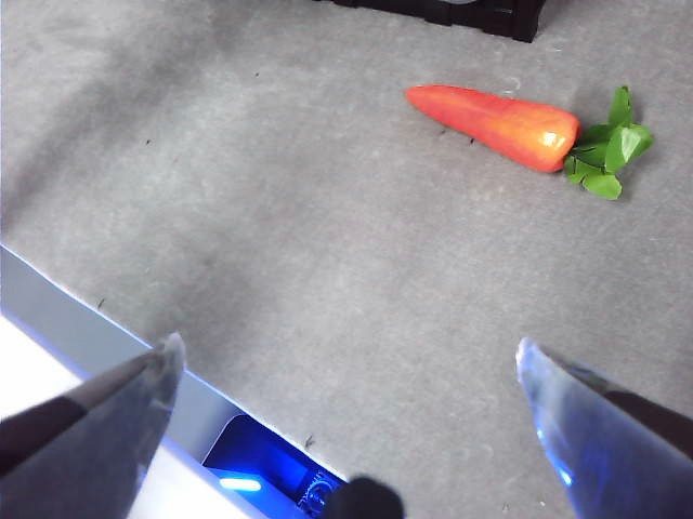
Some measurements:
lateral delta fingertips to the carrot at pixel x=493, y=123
right 9.7 centimeters
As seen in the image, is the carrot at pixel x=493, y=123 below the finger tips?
no
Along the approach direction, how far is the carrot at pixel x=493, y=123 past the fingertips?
23.8 centimeters
